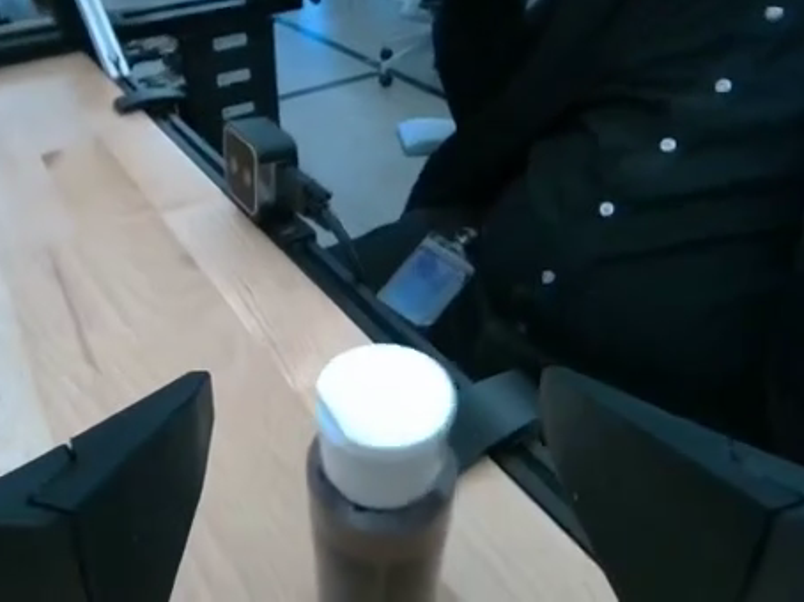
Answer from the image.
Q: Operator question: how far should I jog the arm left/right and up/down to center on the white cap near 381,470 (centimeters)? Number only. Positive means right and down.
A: [0.2, 1.4]
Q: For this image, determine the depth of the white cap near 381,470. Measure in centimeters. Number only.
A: 10.9
